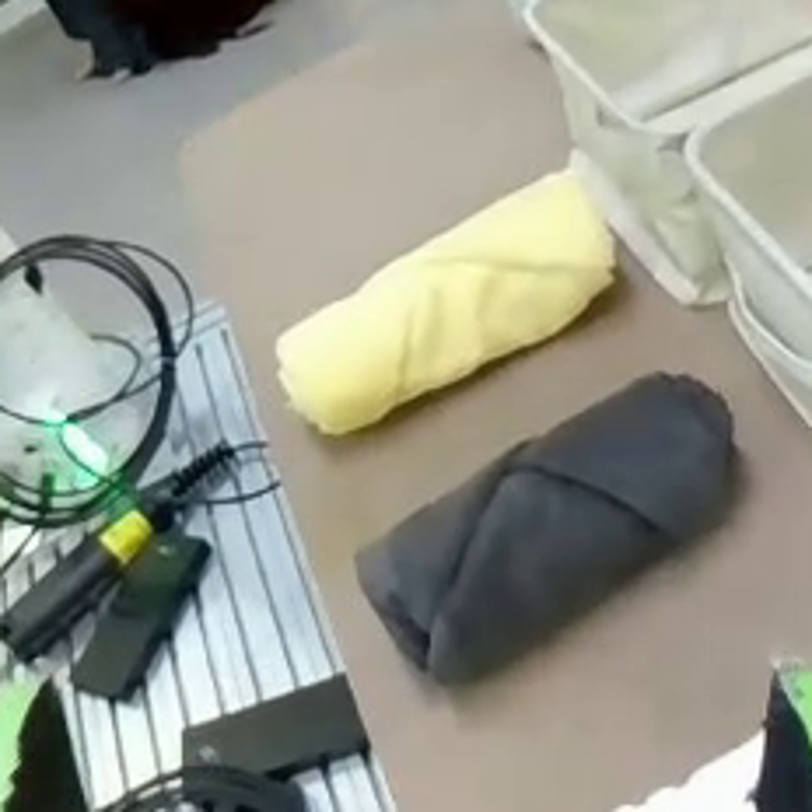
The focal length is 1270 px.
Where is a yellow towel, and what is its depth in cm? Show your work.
Position in the image: (519, 267)
Edges: (291, 402), (601, 225)
Span in the image = sqrt((601 - 291)^2 + (402 - 225)^2) = 357 px
Physical span ≈ 22.0 cm
Distance from the camera = focal length * physical span / span in the image = 1270 * 22.0 / 357 = 78.3 cm
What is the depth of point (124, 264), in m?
1.088
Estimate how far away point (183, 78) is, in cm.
351.1
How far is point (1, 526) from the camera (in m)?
1.081
